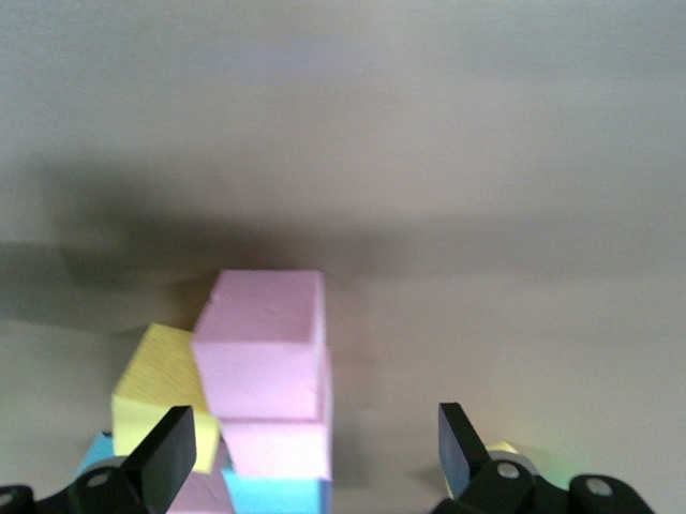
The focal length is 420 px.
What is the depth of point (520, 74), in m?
0.19
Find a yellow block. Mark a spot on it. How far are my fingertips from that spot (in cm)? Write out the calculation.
Where the fingertips would meet: at (318, 409), depth ≈ 16.4 cm
Yellow block: at (155, 391), depth ≈ 23.3 cm
Forward = object depth - fingertip depth = 23.3 - 16.4 = 6.9 cm
Right of the fingertips ≈ -9.7 cm
Down from the fingertips ≈ 1.5 cm
Straight-line distance = √(forward² + right² + down²) = √(6.9² + (-9.7)² + 1.5²) = 12.0 cm
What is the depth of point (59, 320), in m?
0.28
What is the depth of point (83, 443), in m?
0.36
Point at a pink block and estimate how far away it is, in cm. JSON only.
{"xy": [263, 348], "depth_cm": 20.1}
